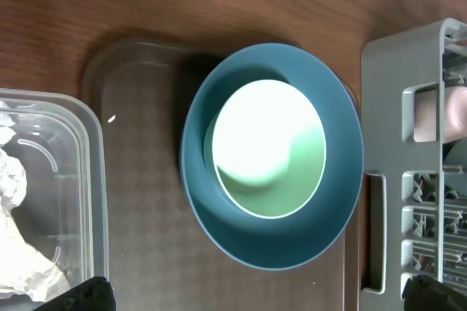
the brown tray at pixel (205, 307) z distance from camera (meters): 0.31
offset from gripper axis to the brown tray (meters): left by 0.05 / down by 0.17
